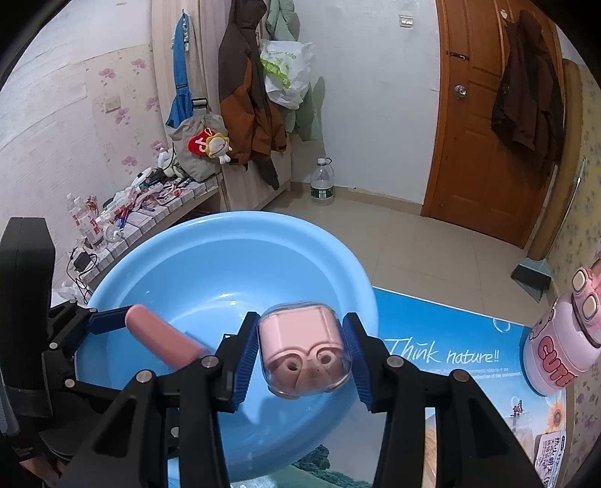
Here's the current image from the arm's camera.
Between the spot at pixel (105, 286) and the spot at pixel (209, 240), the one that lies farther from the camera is the spot at pixel (209, 240).
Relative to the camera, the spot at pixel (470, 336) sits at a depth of 21 centimetres.
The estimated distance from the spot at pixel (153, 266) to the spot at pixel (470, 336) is 38 centimetres.
